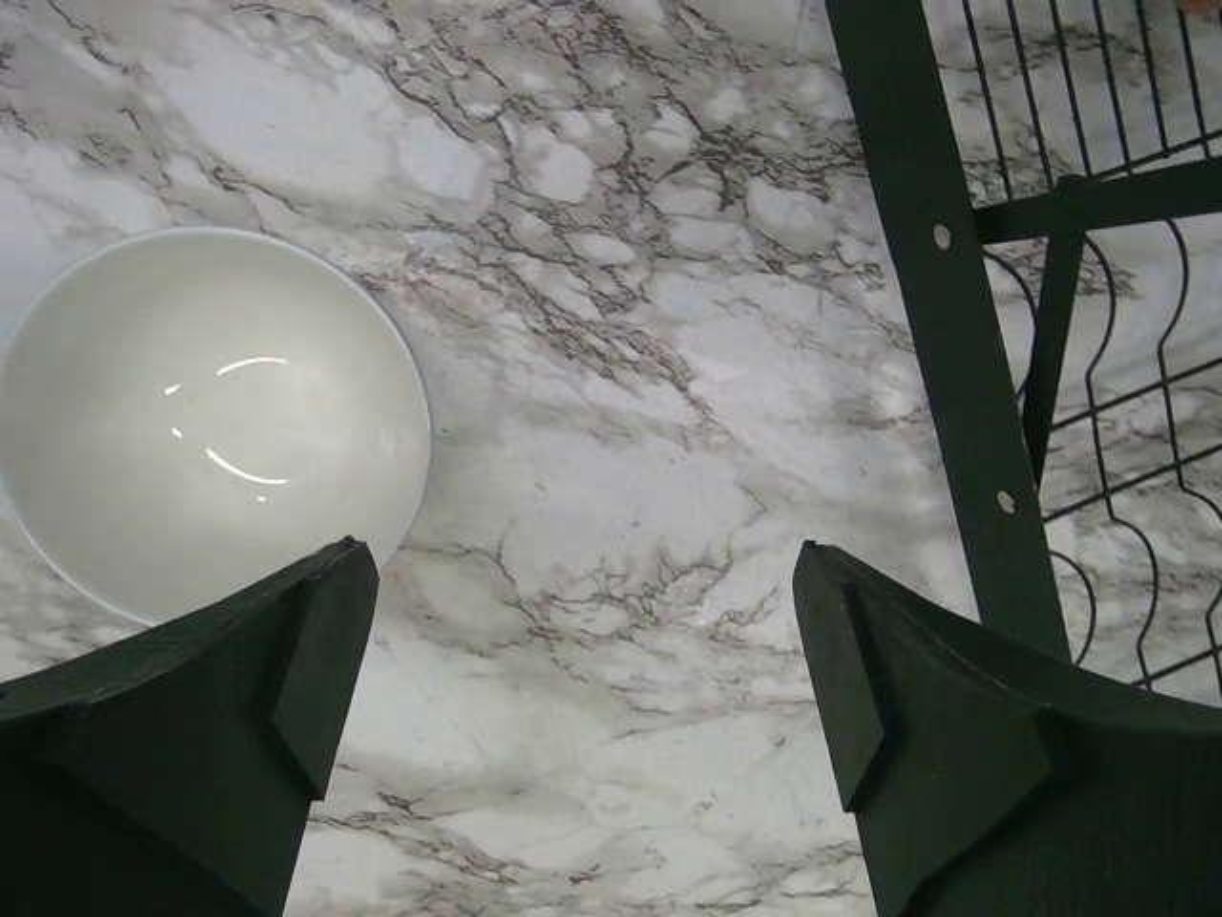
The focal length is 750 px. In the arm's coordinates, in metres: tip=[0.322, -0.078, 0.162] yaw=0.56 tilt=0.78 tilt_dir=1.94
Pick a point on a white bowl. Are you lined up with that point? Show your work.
White bowl: at (214, 409)
Going straight down, the gripper lands at: (531, 474)
Gap right in the image ~ -0.112 m
Gap up in the image ~ 0.027 m
Image right, in the arm's axes = (cos(yaw), sin(yaw)) = (cos(0.56), sin(0.56)) = (0.847, 0.531)
Image up, in the arm's axes = (-sin(yaw), cos(yaw)) = (-0.531, 0.847)
Move = gap right * image right + gap up * image up = -0.112 * (0.847, 0.531) + 0.027 * (-0.531, 0.847) = (-0.109, -0.037) m
New position = tip + move = (0.322, -0.078) + (-0.109, -0.037) = (0.213, -0.115) m
Distance to move = sqrt((-0.109)**2 + (-0.037)**2) = 0.115 m
Lined up (within 0.02 m)? 0.115 >= 0.02, so no
